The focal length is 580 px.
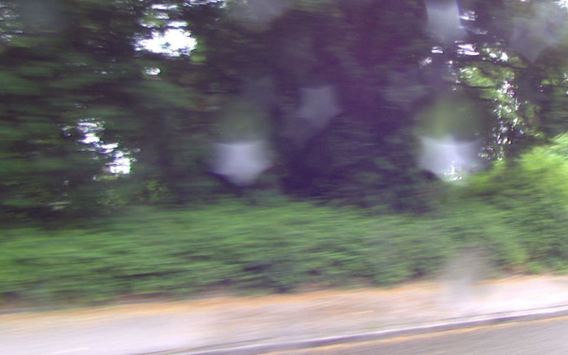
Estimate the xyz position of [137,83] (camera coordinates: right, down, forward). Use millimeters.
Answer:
(-1795, -1119, 7570)

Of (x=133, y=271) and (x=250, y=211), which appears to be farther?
(x=250, y=211)

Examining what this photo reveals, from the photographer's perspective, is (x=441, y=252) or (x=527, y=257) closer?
(x=441, y=252)

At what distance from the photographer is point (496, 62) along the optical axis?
992 centimetres

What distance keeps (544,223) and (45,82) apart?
871 cm

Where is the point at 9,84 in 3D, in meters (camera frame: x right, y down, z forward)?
(-2.97, -0.97, 6.84)

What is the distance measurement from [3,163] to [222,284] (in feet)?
9.77

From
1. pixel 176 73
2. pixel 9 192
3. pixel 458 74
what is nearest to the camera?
pixel 9 192

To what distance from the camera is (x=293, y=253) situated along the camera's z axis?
837 cm

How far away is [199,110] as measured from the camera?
44.5 ft

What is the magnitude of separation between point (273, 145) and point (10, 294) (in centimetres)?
513

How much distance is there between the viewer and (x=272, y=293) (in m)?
7.93

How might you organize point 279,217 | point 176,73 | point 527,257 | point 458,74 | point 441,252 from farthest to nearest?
point 176,73
point 458,74
point 527,257
point 441,252
point 279,217

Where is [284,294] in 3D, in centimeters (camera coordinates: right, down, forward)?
(2, 154, 798)

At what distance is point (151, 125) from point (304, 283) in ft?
10.1

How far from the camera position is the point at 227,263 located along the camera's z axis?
8.09 meters

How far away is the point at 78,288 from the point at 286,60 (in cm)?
540

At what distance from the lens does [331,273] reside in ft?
28.4

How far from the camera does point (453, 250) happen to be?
9.67m

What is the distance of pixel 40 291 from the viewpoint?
23.7 feet

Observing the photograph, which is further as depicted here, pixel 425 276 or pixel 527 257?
pixel 527 257

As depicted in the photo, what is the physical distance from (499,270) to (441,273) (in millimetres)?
1267

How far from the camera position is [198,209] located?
872 centimetres
